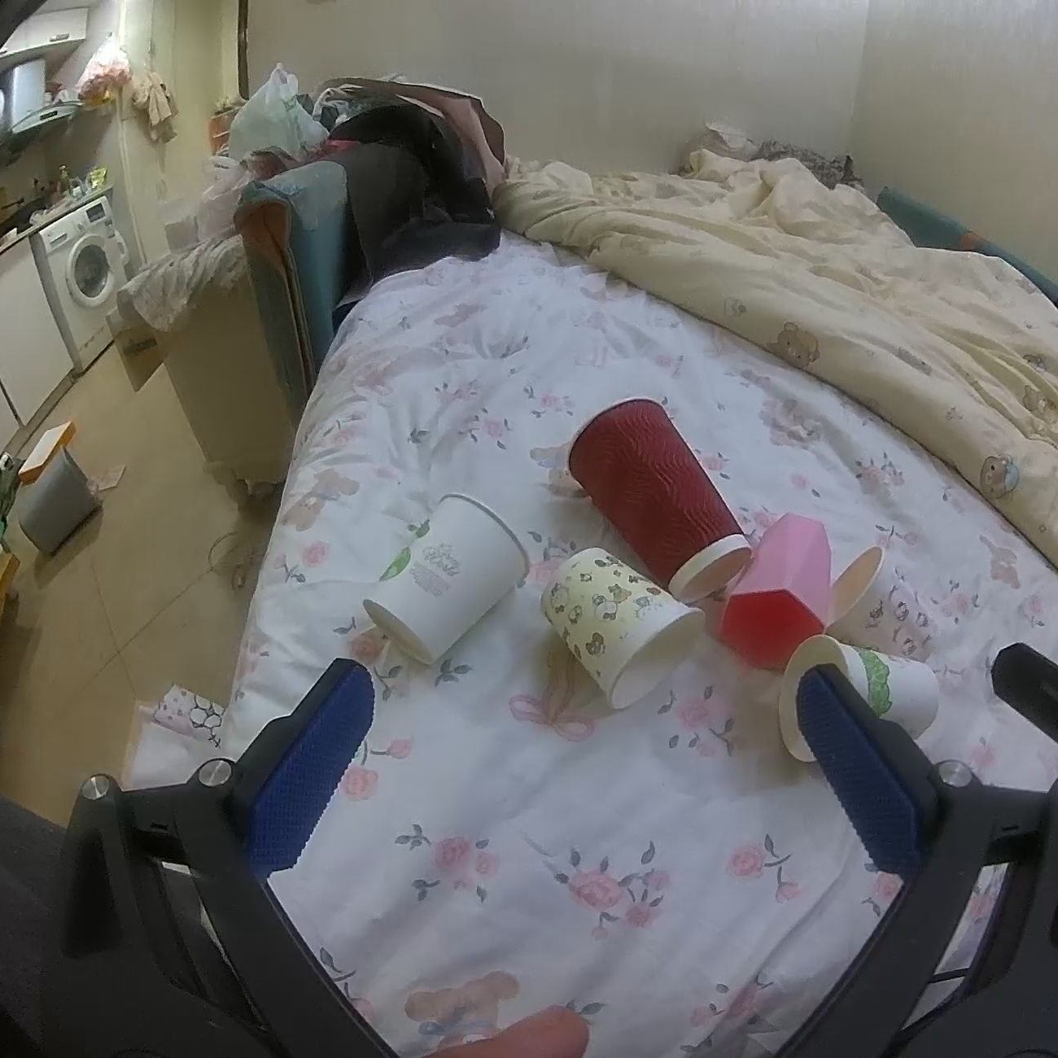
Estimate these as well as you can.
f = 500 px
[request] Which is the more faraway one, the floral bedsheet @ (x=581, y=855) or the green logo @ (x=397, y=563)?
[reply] the green logo
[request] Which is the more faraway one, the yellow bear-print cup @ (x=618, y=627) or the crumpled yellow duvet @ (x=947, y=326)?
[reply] the crumpled yellow duvet
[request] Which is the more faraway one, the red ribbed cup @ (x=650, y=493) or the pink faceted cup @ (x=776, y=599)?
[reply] the red ribbed cup
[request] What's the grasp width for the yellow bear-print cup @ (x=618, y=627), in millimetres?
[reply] 56 mm
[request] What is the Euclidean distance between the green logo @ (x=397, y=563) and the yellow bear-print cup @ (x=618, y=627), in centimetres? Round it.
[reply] 12 cm
